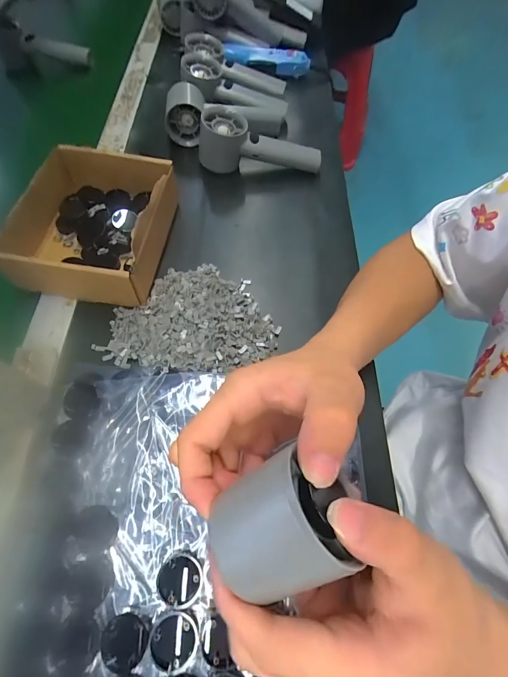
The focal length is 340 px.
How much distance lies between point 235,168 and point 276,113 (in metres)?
0.13

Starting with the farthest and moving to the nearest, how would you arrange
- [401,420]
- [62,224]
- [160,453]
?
[401,420]
[62,224]
[160,453]

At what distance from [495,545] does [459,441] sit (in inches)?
3.83

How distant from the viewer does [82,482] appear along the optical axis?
0.26m

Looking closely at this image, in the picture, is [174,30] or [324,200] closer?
[324,200]

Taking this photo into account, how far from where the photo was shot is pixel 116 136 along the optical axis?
0.48 metres

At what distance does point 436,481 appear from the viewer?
365 millimetres

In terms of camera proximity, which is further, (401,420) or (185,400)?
(401,420)

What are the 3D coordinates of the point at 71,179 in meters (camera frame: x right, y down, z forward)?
(-0.213, -0.186, 0.394)

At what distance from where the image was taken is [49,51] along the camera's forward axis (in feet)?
1.80

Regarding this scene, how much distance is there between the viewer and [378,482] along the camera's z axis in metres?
0.27

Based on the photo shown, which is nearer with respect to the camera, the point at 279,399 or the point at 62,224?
the point at 279,399

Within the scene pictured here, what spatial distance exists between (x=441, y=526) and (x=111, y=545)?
1.032 ft

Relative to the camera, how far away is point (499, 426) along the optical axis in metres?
0.28

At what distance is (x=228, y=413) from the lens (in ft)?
0.60

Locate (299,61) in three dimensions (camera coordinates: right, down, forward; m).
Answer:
(0.075, -0.461, 0.560)

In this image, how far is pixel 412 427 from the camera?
16.57 inches

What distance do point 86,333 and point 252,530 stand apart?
255 mm

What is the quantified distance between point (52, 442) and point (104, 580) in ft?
0.36

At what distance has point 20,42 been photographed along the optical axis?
21.46 inches

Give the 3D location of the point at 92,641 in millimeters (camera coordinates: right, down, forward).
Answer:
(-106, 198, 219)

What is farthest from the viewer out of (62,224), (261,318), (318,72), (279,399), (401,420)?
(318,72)

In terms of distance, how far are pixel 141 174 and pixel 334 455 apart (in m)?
0.38
